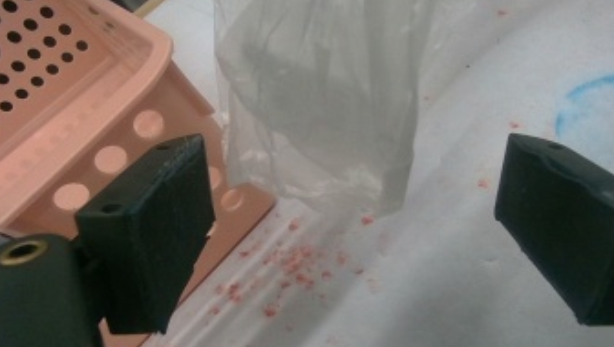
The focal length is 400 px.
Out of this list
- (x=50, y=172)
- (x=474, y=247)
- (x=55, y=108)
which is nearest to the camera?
(x=50, y=172)

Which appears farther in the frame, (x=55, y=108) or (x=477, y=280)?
(x=55, y=108)

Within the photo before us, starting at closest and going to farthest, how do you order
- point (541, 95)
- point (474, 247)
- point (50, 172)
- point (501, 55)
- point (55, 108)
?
point (50, 172)
point (474, 247)
point (541, 95)
point (501, 55)
point (55, 108)

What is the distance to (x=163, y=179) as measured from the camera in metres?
0.083

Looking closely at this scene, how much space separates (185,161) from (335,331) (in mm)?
78

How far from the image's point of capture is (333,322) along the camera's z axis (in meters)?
0.134

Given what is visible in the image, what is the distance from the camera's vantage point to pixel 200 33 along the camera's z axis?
317 millimetres

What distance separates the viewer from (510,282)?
0.385 feet

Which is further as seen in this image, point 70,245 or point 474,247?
point 474,247

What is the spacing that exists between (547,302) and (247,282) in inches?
4.18

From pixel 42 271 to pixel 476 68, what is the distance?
0.173 meters

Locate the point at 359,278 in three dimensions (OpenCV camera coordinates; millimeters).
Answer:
(19, 38, 140)

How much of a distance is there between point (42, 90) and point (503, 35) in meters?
0.338

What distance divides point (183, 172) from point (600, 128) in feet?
0.457

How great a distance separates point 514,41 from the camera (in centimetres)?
17.4

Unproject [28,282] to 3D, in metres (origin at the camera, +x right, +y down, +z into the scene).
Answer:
(-0.043, 0.017, 0.063)

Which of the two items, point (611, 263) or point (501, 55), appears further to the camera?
point (501, 55)

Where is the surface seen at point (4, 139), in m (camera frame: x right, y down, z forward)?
(-0.240, -0.027, 0.330)

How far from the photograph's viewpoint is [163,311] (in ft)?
0.257

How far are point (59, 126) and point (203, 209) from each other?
27.7 cm

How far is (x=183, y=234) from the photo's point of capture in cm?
8.9

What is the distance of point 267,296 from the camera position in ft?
0.497

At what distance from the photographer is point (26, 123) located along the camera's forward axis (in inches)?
13.10
